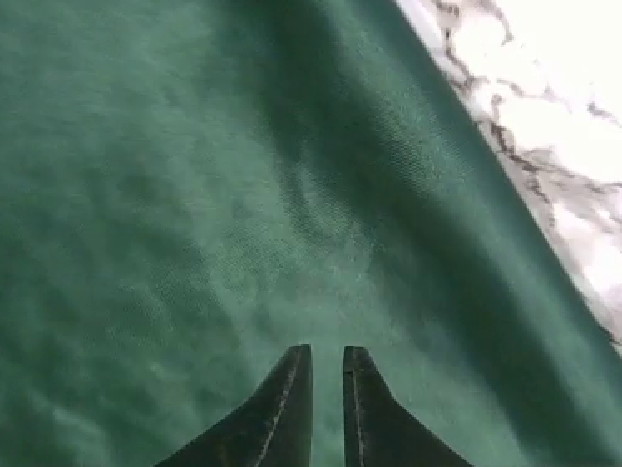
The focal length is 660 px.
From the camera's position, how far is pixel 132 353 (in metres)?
0.205

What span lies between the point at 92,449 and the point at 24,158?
106mm

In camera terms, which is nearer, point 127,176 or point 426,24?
point 426,24

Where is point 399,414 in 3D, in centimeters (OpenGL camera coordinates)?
(1.4, -2.8, -10.0)

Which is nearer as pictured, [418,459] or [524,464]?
[418,459]

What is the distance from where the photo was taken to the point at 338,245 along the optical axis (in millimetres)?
173

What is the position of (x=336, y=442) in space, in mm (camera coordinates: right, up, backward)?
(8, -67, -205)

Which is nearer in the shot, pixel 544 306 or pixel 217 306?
pixel 544 306

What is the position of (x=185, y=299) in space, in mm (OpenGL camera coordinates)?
(-36, -20, -192)

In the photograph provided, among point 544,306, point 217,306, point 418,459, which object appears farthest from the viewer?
point 217,306

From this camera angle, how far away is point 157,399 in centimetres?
21.1

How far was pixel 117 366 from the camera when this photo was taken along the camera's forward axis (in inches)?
8.21

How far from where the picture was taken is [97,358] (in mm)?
209

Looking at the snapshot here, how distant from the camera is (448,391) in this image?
0.187 metres

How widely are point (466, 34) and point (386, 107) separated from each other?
0.024 metres

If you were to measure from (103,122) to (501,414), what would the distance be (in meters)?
0.137

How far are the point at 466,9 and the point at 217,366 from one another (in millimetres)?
123

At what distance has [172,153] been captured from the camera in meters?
0.172

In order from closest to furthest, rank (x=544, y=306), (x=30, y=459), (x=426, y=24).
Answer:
(x=426, y=24) → (x=544, y=306) → (x=30, y=459)

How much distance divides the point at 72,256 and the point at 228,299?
0.156 feet

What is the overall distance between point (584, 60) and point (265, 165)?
7.9 cm

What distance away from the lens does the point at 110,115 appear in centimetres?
17.2

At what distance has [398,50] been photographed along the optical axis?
0.149 metres
